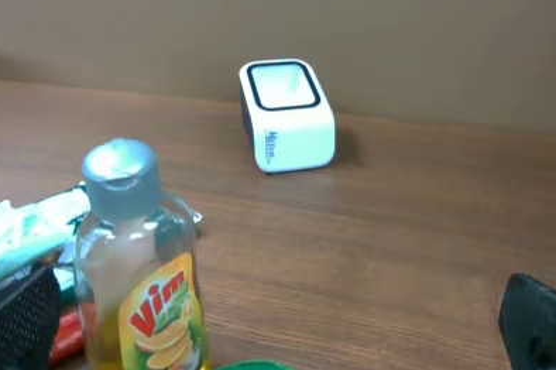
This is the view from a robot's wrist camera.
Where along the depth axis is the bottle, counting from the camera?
Somewhere near 20.1 cm.
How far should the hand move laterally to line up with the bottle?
Approximately 6.4 cm left.
